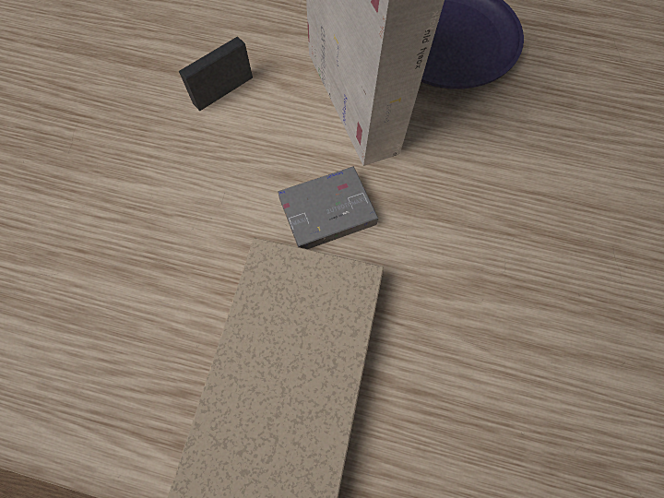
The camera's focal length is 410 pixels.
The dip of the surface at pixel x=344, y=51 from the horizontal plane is 90 deg.
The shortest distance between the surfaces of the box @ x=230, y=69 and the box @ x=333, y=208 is 11.9 centimeters.
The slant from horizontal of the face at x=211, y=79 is 90 deg.
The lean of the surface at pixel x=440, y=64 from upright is 90 deg.
